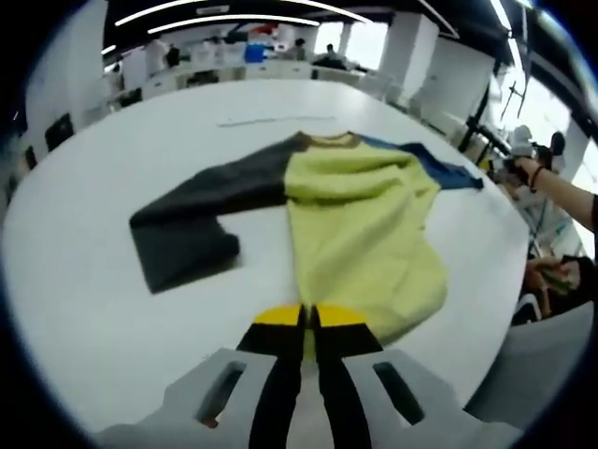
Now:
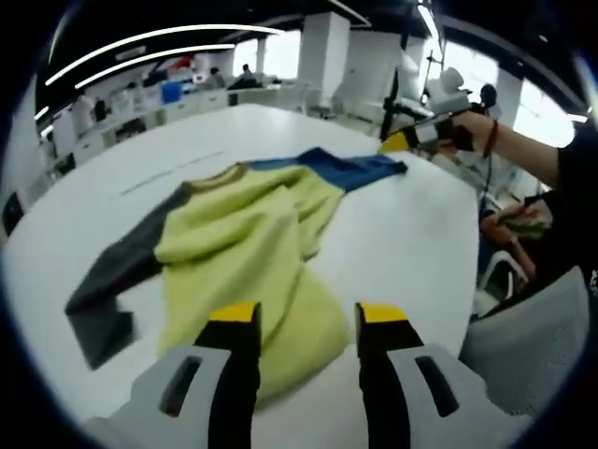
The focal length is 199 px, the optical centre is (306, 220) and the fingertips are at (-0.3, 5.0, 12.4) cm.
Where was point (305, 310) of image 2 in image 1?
[421, 266]
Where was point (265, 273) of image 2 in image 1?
[394, 230]
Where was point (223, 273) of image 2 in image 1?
[360, 219]
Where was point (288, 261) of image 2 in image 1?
[410, 226]
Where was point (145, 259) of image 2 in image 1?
[265, 187]
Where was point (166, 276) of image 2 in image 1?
[291, 209]
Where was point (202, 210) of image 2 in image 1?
[329, 161]
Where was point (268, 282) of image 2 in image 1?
[395, 238]
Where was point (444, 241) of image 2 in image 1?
[504, 255]
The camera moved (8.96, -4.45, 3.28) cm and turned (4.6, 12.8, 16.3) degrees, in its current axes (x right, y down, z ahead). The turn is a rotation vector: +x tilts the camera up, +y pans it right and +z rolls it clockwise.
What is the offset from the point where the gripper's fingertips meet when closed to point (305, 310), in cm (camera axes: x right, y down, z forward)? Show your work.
In image 1: (421, 266)
Lens distortion: too large to triangulate
Depth by eye ≈ 16.8 cm
Right of the camera ≈ -0.1 cm
Down from the camera ≈ 8.2 cm
From the fingertips = (right, down, depth) − fingertips = (-0.1, 8.2, 16.8) − (-0.3, 5.0, 12.4) = (0.2, 3.2, 4.4) cm
Between the fingers? no
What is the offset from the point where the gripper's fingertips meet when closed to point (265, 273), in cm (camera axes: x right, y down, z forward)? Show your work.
In image 1: (394, 230)
Lens distortion: too large to triangulate
Depth by eye ≈ 18.5 cm
Right of the camera ≈ -3.9 cm
Down from the camera ≈ 5.2 cm
From the fingertips = (right, down, depth) − fingertips = (-3.9, 5.2, 18.5) − (-0.3, 5.0, 12.4) = (-3.6, 0.2, 6.1) cm
Between the fingers? no
